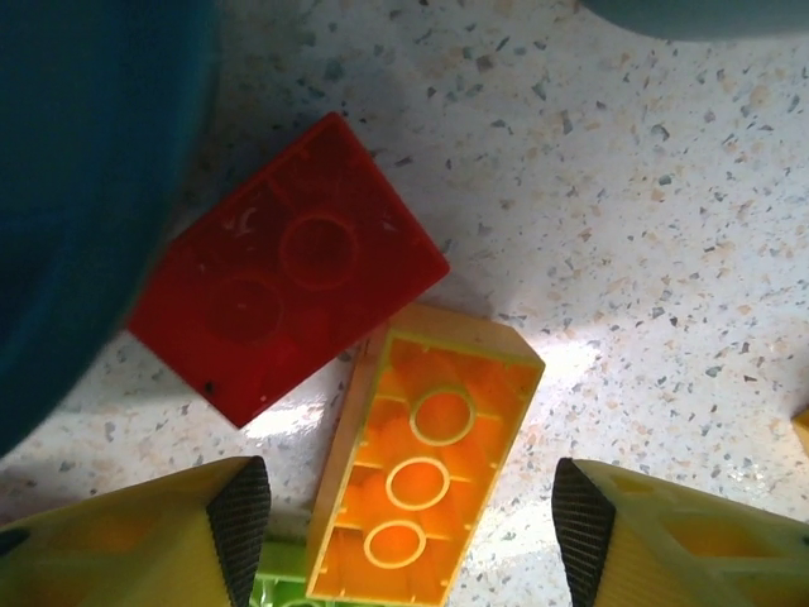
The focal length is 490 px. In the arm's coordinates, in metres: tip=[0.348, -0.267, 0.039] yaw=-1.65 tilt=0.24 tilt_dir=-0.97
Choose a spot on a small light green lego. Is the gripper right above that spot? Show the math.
Small light green lego: pixel (279, 587)
Going straight down, the gripper lands at: (406, 467)
Gap right in the image ≈ -0.029 m
Gap up in the image ≈ -0.042 m
Image right, in the arm's axes = (cos(yaw), sin(yaw)) = (cos(-1.65), sin(-1.65)) = (-0.079, -0.997)
Image up, in the arm's axes = (-sin(yaw), cos(yaw)) = (0.997, -0.079)
Move = gap right × image right + gap up × image up = -0.029 × (-0.079, -0.997) + (-0.042) × (0.997, -0.079) = (-0.040, 0.032) m
Goal = tip + move = (0.348, -0.267) + (-0.040, 0.032) = (0.308, -0.235) m
Distance to move = √((-0.040)² + 0.032²) = 0.051 m
Lined up (within 0.02 m)? 0.051 ≥ 0.02, so no
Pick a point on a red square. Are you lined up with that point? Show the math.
Red square: pixel (312, 252)
Going straight down, the gripper lands at: (406, 467)
Gap right in the image ≈ -0.016 m
Gap up in the image ≈ 0.045 m
Image right, in the arm's axes = (cos(yaw), sin(yaw)) = (cos(-1.65), sin(-1.65)) = (-0.079, -0.997)
Image up, in the arm's axes = (-sin(yaw), cos(yaw)) = (0.997, -0.079)
Move = gap right × image right + gap up × image up = -0.016 × (-0.079, -0.997) + 0.045 × (0.997, -0.079) = (0.046, 0.012) m
Goal = tip + move = (0.348, -0.267) + (0.046, 0.012) = (0.394, -0.255) m
Distance to move = √(0.046² + 0.012²) = 0.048 m
Lined up (within 0.02 m)? 0.048 ≥ 0.02, so no
